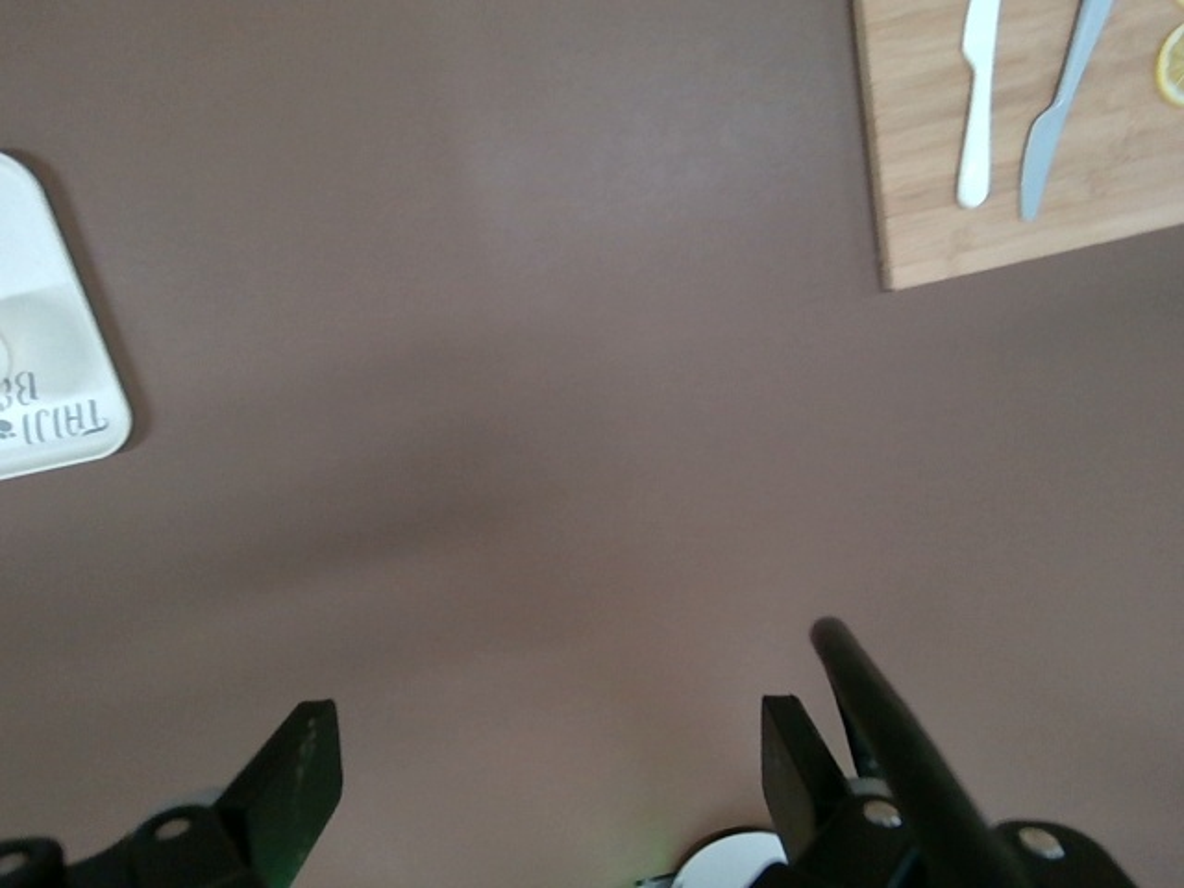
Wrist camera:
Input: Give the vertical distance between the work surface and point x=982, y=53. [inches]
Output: Approx. 0.6 in.
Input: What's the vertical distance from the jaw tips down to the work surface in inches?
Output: Approx. 16.0 in.
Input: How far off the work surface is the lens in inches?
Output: Approx. 21.6 in.
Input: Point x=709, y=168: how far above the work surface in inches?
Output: Approx. 0.0 in.
